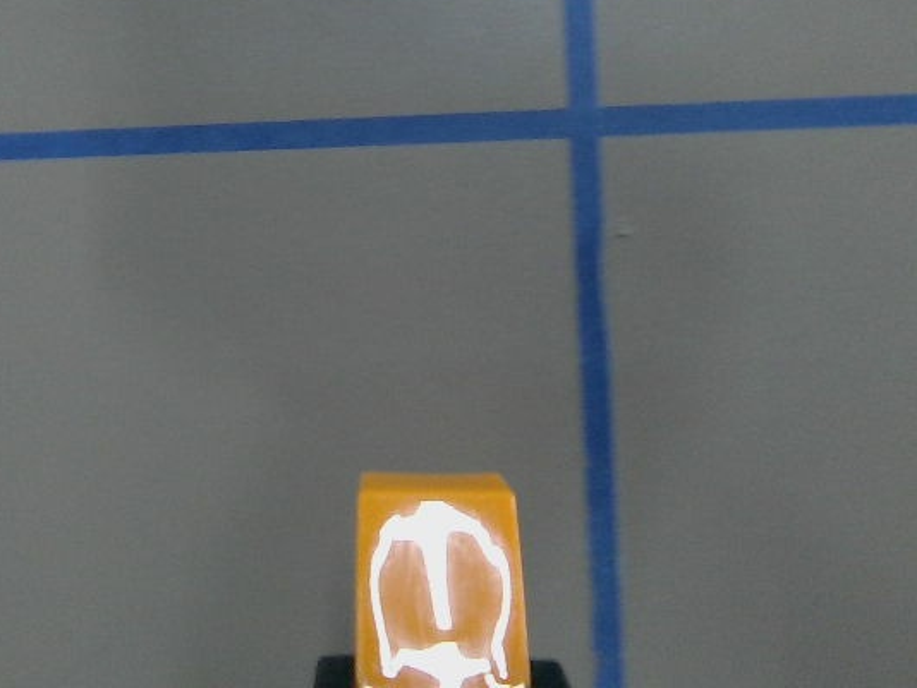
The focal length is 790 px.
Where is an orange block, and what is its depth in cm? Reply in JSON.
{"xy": [438, 549], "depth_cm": 15.2}
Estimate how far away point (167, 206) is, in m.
0.280
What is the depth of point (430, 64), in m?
0.274
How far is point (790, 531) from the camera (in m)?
0.259
